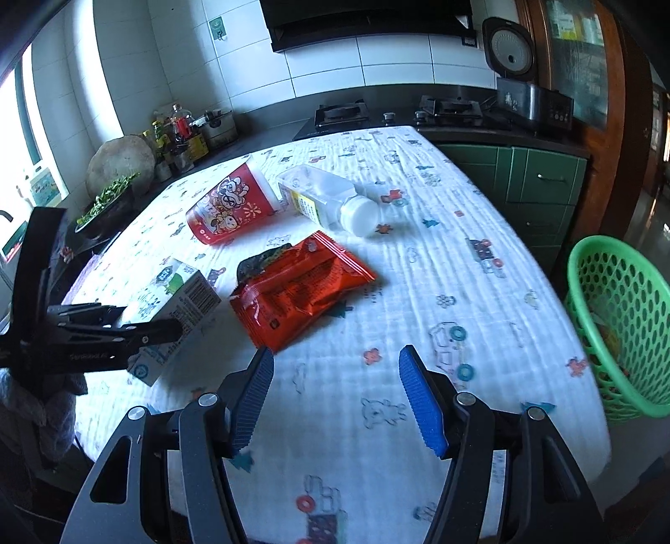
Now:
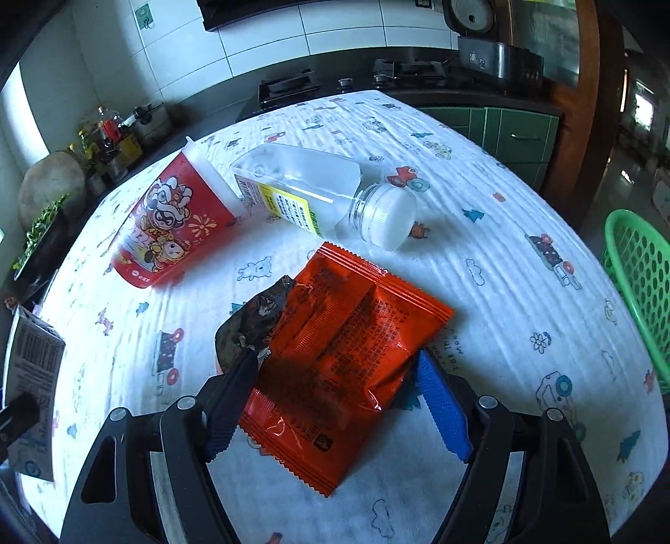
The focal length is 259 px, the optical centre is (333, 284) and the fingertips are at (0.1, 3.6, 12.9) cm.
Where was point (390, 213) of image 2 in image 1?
[355, 211]
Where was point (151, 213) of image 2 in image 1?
[221, 196]
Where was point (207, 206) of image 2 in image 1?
[257, 199]
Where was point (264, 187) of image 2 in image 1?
[294, 193]
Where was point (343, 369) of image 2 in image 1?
[300, 291]
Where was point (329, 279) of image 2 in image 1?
[312, 248]
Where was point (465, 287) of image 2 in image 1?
[400, 262]
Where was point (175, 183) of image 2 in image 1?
[239, 181]
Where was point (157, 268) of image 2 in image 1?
[217, 231]
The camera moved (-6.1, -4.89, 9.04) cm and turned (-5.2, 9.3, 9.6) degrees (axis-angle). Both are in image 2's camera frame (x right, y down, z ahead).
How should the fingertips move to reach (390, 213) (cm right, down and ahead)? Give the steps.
Same point in image 1: (355, 211)
Lens distortion: small
Corrected for the turn = (355, 211) rotated by (5.2, -9.3, -9.6) degrees = (298, 185)
Parallax in x = 298 - 390 = -92 px
Pixels from centre = 298 - 333 = -35 px
Depth = (focal length * move right - pixels from centre * move ahead) / parallax = (259 * (-6.1) - (-35) * 9.04) / (-92) = (-1579.9 - (-316.4)) / (-92) = -1263.5 / (-92) = 13.7 cm
Right of the camera ≈ 3.2 cm
Down from the camera ≈ -4.0 cm
Offset = (right, down, depth) - fingertips = (3.2, -4.0, 13.7) - (0.1, 3.6, 12.9) = (3.1, -7.6, 0.8) cm
Would closing now pinch that exact spot? no
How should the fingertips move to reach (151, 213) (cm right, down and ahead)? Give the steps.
Same point in image 1: (221, 196)
Lens distortion: large, but it has little effect on this depth
Corrected for the turn = (221, 196) rotated by (5.2, -9.3, -9.6) degrees = (144, 186)
Parallax in y = 186 - 213 = -27 px
Pixels from centre = 186 - 284 = -98 px
Depth = (focal length * move down - pixels from centre * move ahead) / parallax = (259 * (-4.89) - (-98) * 9.04) / (-27) = (-1266.51 - (-885.92)) / (-27) = -380.59 / (-27) = 14.1 cm
Right of the camera ≈ -12.5 cm
Down from the camera ≈ -5.0 cm
Offset = (right, down, depth) - fingertips = (-12.5, -5.0, 14.1) - (0.1, 3.6, 12.9) = (-12.6, -8.6, 1.2) cm
Would closing now pinch that exact spot? no
